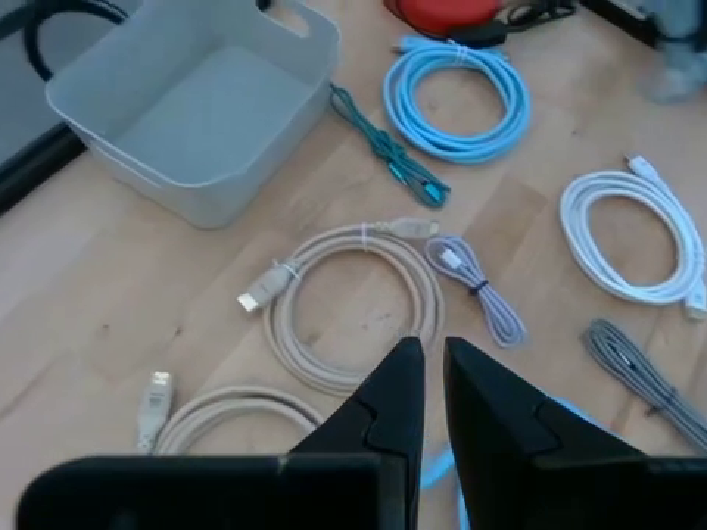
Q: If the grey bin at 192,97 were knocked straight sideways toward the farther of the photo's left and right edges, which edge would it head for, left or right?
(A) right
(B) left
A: (A)
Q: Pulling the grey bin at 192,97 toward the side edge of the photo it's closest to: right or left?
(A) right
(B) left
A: (B)
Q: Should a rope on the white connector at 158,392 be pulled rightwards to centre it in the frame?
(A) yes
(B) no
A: (A)
